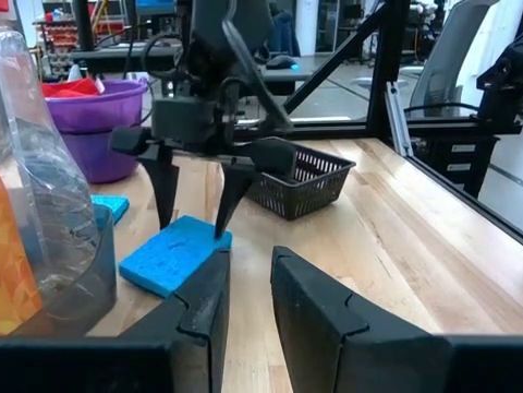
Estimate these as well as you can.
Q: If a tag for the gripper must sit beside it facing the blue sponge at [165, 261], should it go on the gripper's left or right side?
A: left
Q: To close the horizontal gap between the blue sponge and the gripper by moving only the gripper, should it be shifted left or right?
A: left
